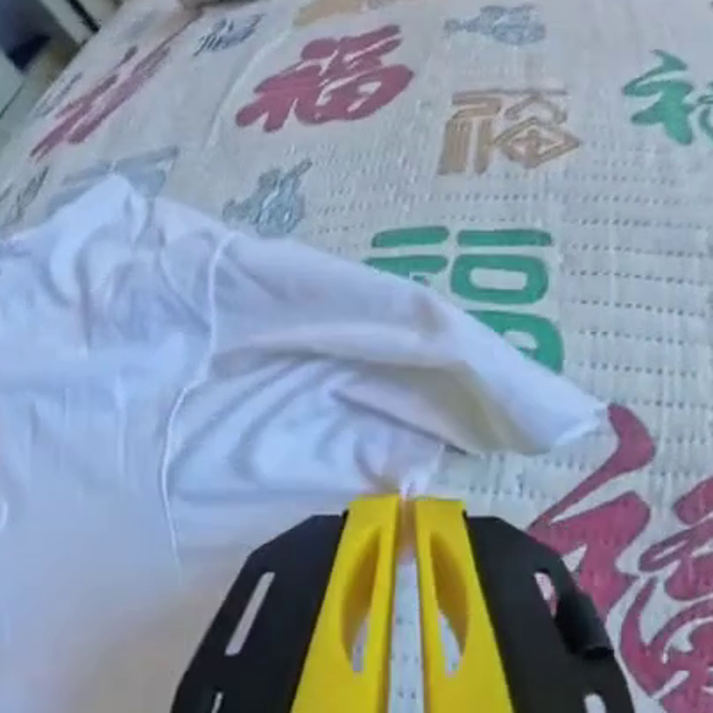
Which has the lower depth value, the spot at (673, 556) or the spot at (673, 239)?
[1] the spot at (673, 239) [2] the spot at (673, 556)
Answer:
[2] the spot at (673, 556)
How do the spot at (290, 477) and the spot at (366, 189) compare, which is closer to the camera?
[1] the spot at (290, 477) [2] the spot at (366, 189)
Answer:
[1] the spot at (290, 477)
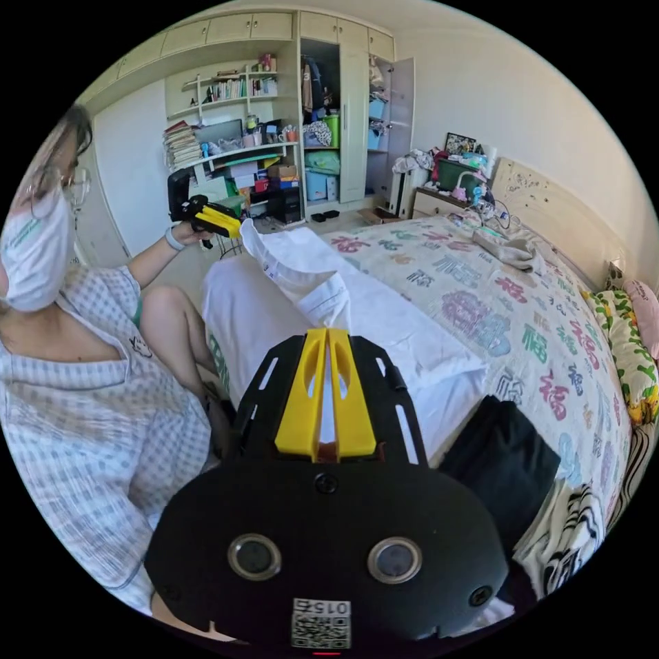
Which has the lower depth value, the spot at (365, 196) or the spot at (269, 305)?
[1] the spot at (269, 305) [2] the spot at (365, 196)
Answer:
[1] the spot at (269, 305)
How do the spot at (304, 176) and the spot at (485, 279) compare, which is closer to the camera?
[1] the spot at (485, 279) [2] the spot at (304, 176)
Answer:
[1] the spot at (485, 279)
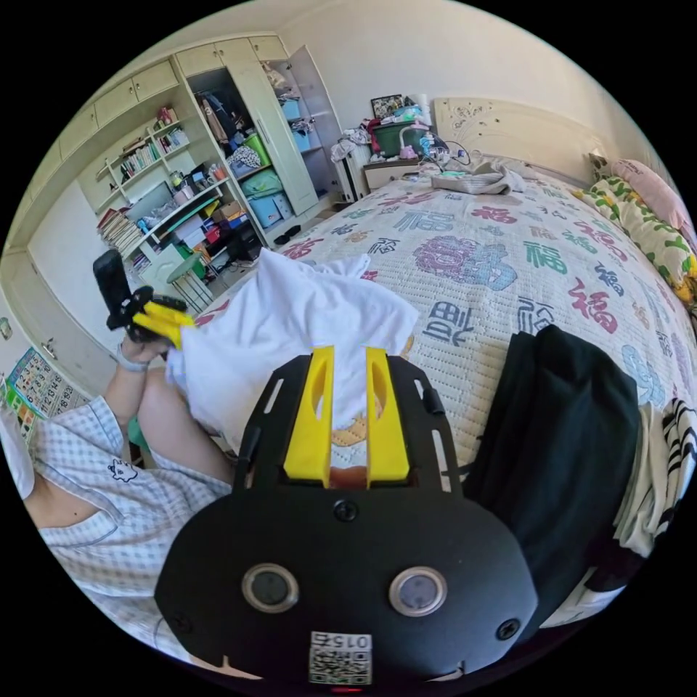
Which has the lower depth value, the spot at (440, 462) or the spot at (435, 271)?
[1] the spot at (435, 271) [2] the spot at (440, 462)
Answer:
[2] the spot at (440, 462)
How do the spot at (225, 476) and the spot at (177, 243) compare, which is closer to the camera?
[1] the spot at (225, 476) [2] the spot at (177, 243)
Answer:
[1] the spot at (225, 476)
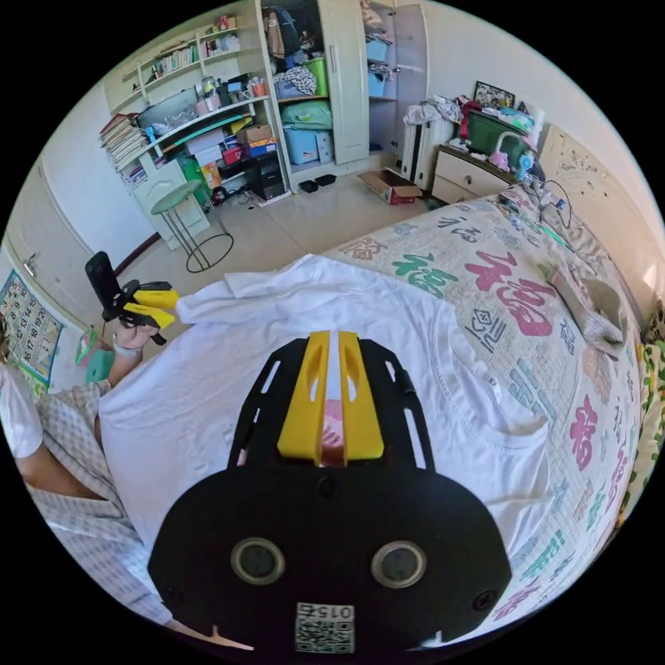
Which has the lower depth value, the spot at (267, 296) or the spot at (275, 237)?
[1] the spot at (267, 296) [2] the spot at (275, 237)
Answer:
[1] the spot at (267, 296)
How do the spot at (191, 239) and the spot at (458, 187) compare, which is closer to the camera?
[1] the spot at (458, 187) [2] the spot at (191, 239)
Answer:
[1] the spot at (458, 187)
